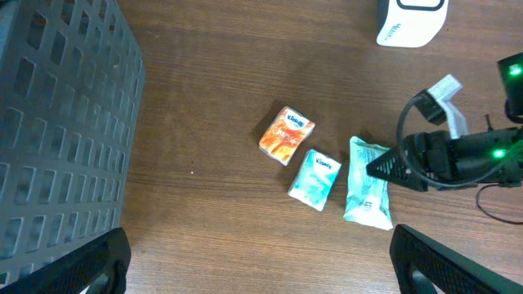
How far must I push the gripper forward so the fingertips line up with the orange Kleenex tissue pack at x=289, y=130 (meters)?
0.299 m
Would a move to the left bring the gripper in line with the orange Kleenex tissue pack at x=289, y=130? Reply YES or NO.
NO
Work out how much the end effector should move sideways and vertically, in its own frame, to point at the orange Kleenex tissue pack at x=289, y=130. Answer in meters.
0.041 m to the right; 0.079 m down
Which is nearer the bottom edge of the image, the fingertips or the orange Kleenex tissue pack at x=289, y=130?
the fingertips
